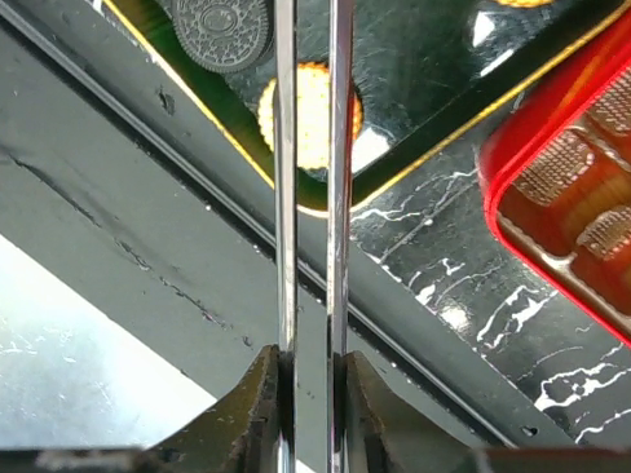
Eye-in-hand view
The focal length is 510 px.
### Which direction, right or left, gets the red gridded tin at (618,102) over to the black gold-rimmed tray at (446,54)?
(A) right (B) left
(B)

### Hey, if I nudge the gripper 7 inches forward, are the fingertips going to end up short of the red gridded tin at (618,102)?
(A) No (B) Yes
(A)

